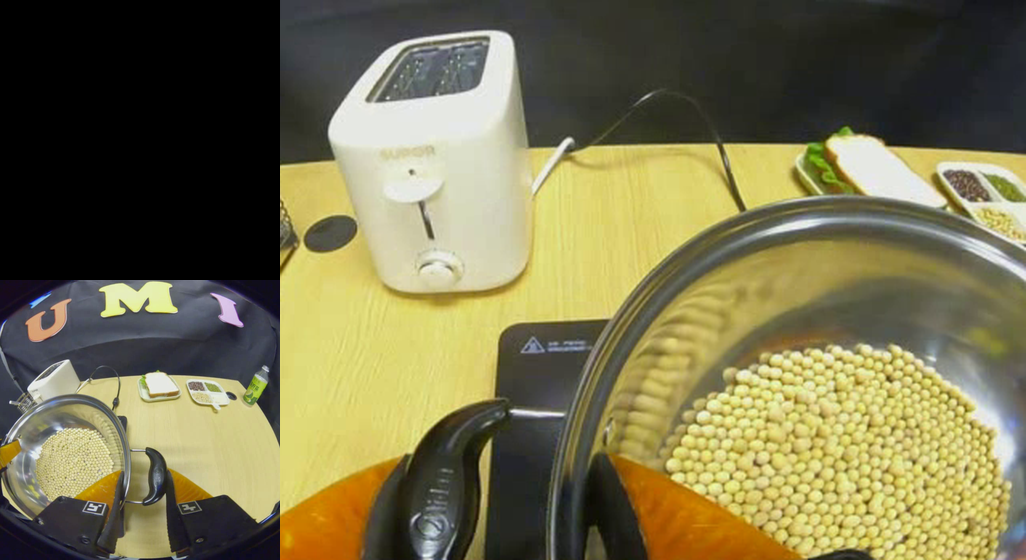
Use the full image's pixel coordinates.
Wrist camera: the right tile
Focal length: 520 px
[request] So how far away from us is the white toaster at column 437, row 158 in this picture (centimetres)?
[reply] 26.4
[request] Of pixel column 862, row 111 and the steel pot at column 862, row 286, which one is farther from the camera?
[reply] pixel column 862, row 111
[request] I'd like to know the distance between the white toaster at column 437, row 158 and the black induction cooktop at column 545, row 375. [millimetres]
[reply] 151
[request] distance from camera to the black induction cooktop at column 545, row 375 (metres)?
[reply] 0.266
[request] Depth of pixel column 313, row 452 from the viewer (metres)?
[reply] 0.242
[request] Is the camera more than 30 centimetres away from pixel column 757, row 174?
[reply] Yep
